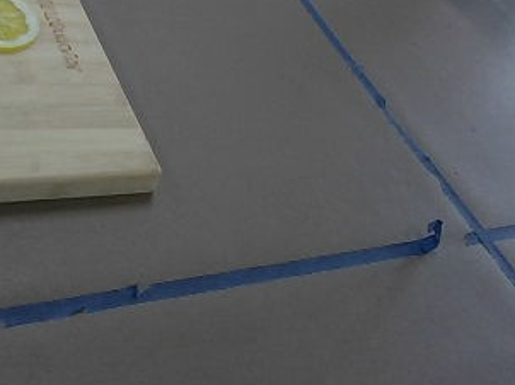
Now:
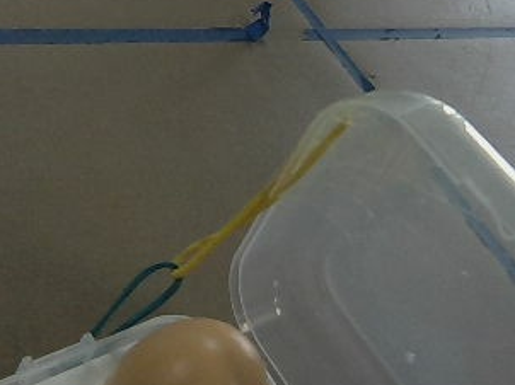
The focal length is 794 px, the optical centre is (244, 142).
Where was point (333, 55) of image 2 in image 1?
[492, 258]
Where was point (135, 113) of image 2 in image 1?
[346, 344]
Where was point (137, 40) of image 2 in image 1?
[337, 266]
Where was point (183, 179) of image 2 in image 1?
out of view
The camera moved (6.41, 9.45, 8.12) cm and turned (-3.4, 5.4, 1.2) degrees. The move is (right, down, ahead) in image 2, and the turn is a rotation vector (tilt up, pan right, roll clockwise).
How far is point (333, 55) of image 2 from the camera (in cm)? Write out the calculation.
Match in image 1: (492, 258)
Lens distortion: small
Corrected for the turn = (492, 258) rotated by (3.4, -5.4, -1.2) degrees = (412, 204)
Shift in y = 204 - 55 = 149 px
Pixels from centre = 204 - 142 = 62 px
Depth = (focal length · move down - pixels from centre · move ahead) / shift = (794 · 9.45 - 62 · 8.12) / 149 = (7503.3 - 503.44) / 149 = 6999.86 / 149 = 47.0 cm
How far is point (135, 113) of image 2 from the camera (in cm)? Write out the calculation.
Match in image 1: (346, 344)
Lens distortion: small
Corrected for the turn = (346, 344) rotated by (3.4, -5.4, -1.2) degrees = (273, 292)
Shift in y = 292 - 113 = 179 px
Pixels from centre = 292 - 142 = 150 px
Depth = (focal length · move down - pixels from centre · move ahead) / shift = (794 · 9.45 - 150 · 8.12) / 179 = (7503.3 - 1218) / 179 = 6285.3 / 179 = 35.1 cm
